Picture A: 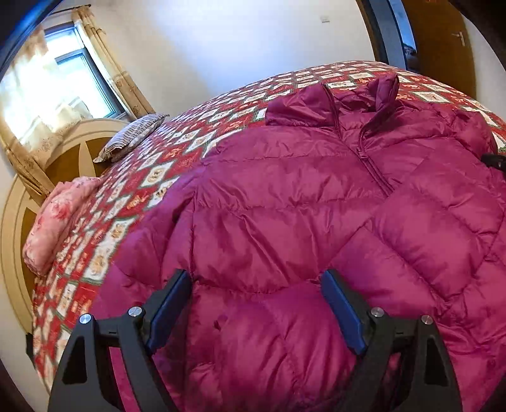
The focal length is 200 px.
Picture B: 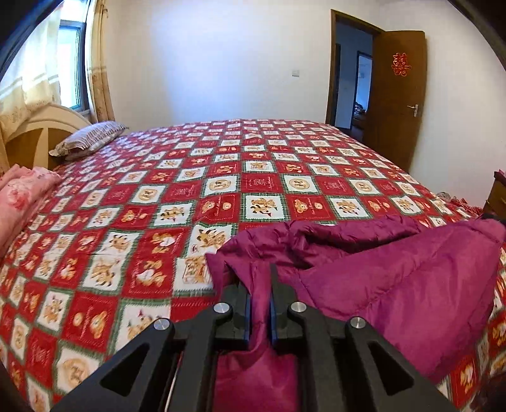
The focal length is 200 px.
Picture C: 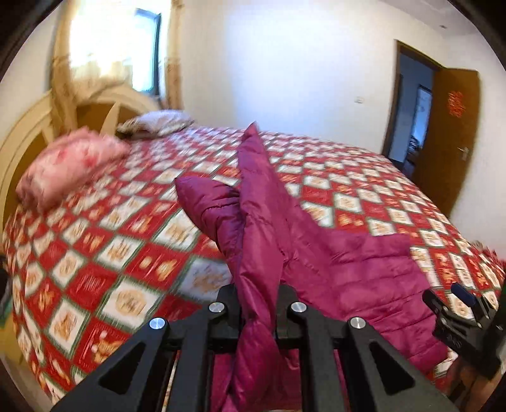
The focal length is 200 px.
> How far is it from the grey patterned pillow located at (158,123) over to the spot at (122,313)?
1.299m
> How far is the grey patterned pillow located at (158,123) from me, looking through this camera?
1.121m
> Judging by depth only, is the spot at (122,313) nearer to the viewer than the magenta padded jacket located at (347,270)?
Yes
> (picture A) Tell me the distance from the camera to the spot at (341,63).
0.739m
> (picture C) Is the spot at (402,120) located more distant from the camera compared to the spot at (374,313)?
Yes
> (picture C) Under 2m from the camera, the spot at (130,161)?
Yes
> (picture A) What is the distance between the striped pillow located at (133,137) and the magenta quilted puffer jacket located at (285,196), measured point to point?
1.365m
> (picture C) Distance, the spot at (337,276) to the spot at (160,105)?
2.043m
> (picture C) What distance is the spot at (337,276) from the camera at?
0.269m
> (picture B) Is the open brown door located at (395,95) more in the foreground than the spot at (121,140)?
No
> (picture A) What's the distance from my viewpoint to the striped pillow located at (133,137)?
1.057m
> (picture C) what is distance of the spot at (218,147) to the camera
0.937m
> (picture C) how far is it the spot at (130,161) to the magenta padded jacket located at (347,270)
0.941m
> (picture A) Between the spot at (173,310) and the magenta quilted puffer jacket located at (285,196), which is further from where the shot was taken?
The magenta quilted puffer jacket located at (285,196)
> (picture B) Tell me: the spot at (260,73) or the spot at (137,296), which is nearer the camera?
The spot at (137,296)
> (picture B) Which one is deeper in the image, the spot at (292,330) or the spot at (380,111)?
The spot at (380,111)
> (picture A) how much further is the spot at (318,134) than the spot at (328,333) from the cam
0.127m
